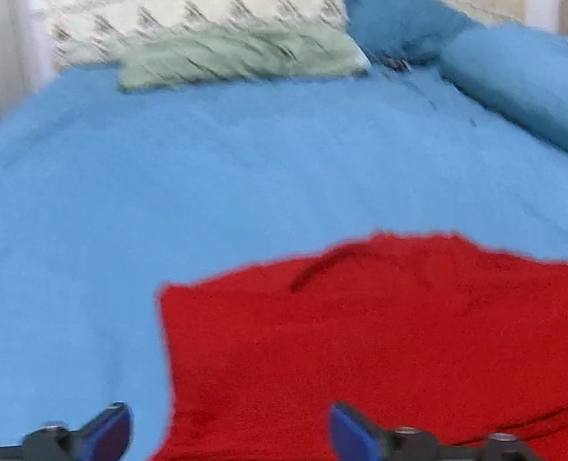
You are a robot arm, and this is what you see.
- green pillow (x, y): [241, 54]
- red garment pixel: [410, 362]
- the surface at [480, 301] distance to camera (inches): 12.4
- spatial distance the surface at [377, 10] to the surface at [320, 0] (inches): 7.6
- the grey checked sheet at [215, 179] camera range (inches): can't see any grey checked sheet
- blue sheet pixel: [32, 234]
